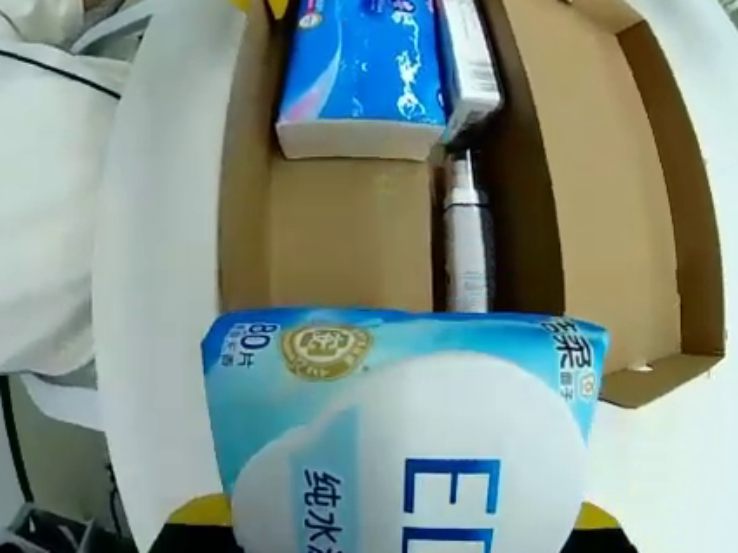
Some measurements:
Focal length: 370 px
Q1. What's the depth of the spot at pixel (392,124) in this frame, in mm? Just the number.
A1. 200

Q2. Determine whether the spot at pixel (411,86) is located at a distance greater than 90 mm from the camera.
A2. Yes.

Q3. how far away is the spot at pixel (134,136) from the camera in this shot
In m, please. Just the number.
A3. 0.245

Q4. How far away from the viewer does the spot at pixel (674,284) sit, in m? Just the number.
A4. 0.201

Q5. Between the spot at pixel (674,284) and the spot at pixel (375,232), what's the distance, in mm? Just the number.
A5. 224

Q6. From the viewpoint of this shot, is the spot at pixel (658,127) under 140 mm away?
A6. No.

